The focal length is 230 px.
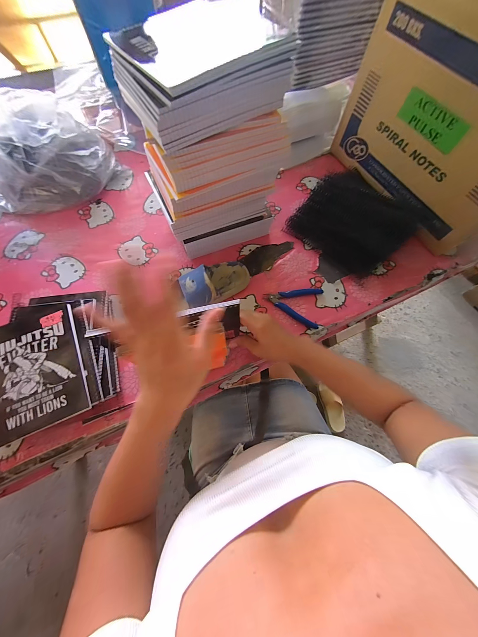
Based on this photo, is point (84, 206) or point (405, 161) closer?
point (405, 161)

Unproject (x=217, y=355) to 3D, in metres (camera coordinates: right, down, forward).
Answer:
(-0.039, 0.066, 0.415)

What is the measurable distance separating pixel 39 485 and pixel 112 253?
123.1cm

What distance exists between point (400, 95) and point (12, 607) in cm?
211.7

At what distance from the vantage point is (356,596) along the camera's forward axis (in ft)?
0.45

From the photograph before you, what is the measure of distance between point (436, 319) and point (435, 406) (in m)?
0.52

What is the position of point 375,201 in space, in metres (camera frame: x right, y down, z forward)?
(0.278, -0.237, 0.469)

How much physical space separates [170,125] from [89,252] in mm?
355

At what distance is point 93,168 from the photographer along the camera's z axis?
1.812 ft

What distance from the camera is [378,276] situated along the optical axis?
50.8cm

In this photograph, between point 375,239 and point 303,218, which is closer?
point 375,239

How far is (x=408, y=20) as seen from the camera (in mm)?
404

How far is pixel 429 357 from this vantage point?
1.31 metres

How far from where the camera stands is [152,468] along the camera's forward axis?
257 millimetres

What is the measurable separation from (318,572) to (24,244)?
746mm

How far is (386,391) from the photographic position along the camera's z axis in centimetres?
35.4

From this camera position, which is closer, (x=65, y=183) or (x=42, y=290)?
(x=42, y=290)

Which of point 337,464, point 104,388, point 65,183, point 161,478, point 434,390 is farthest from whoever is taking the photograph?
point 434,390

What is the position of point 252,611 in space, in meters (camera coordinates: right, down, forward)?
(0.009, 0.187, 0.147)

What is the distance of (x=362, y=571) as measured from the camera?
14.5 centimetres

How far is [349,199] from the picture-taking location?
0.49 m

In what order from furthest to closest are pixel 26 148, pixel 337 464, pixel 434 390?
pixel 434 390, pixel 26 148, pixel 337 464

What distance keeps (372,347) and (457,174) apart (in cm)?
106.2
